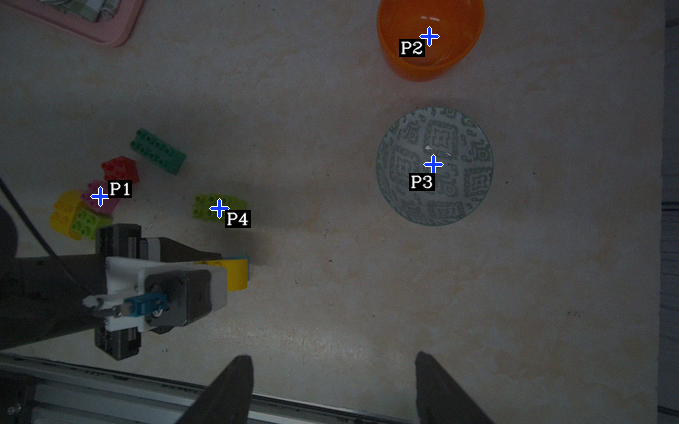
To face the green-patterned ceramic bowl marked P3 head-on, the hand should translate 11.2 cm right and 2.2 cm up.
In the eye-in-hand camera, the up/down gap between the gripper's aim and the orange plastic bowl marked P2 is 14.9 cm up.
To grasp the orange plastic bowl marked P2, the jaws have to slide right.
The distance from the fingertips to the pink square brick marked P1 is 39.6 cm.
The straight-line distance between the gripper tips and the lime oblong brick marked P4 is 25.1 cm.
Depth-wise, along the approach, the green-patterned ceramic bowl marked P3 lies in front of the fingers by 21.5 cm.
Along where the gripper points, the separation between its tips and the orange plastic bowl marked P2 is 28.5 cm.
